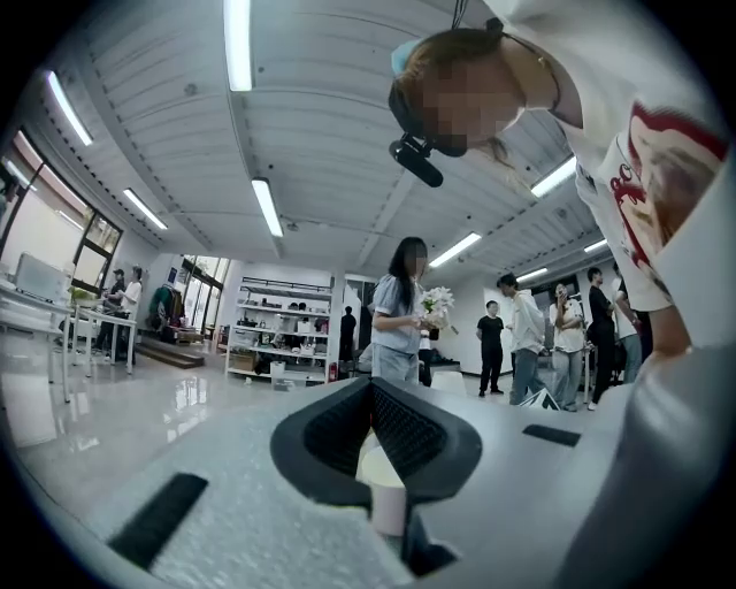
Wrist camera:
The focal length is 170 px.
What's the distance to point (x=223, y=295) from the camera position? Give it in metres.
3.802 metres or so.
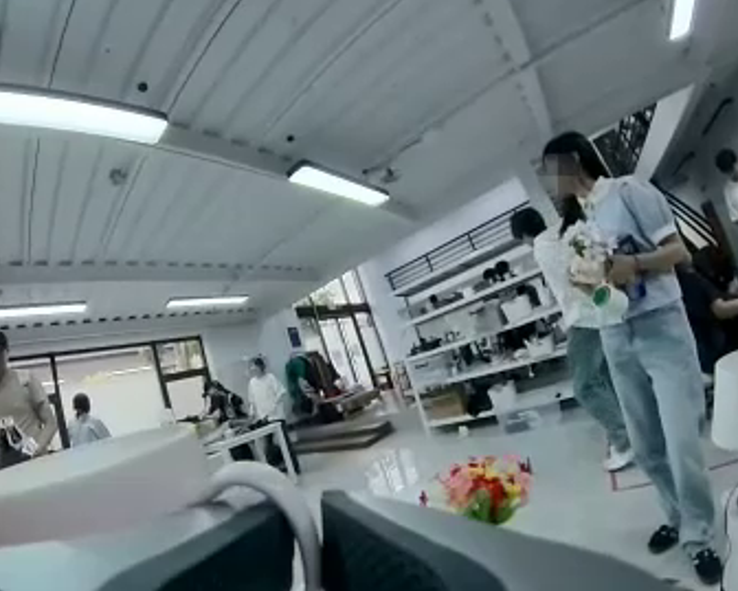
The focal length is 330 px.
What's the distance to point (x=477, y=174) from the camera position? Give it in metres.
4.076 metres or so.
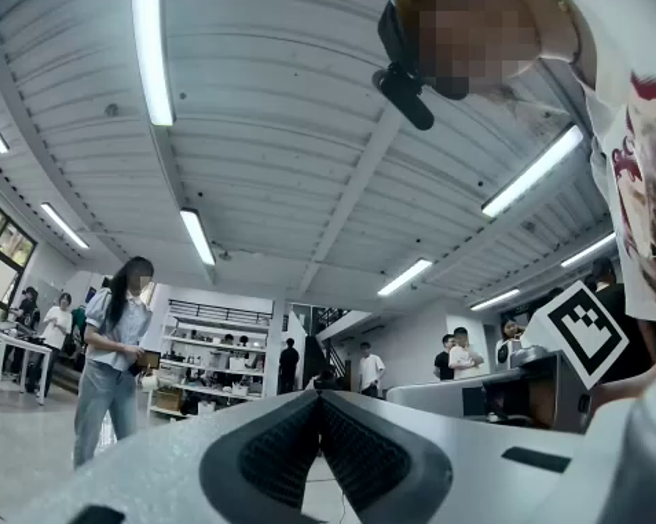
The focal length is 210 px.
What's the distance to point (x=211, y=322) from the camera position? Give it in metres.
3.356 metres or so.
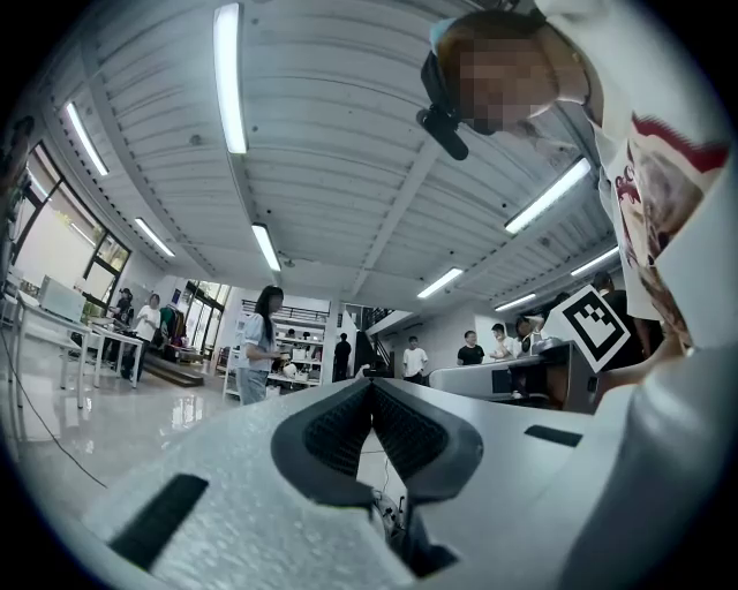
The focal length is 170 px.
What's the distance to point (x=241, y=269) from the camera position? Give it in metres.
3.494 metres or so.
